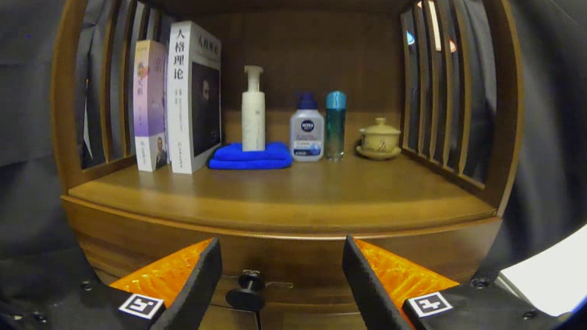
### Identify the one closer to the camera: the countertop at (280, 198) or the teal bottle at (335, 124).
the countertop

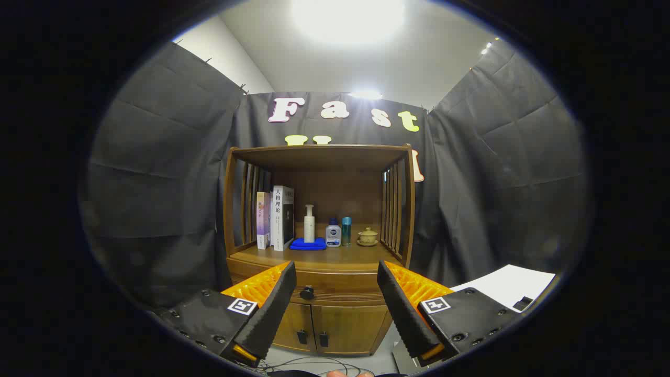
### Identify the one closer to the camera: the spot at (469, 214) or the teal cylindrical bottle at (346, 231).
the teal cylindrical bottle at (346, 231)

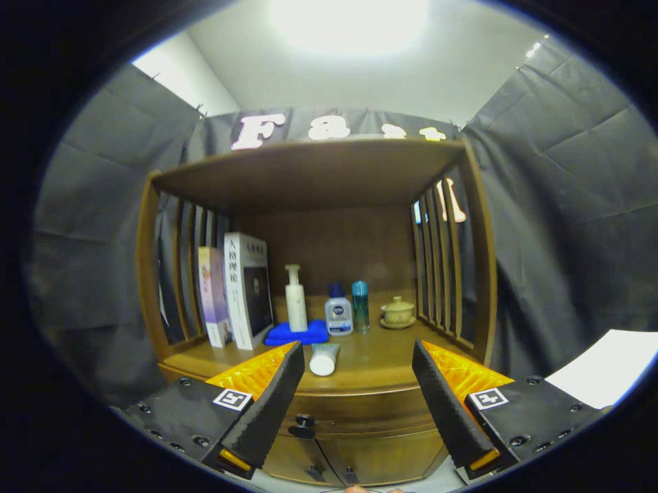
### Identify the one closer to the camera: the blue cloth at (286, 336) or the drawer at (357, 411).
the drawer

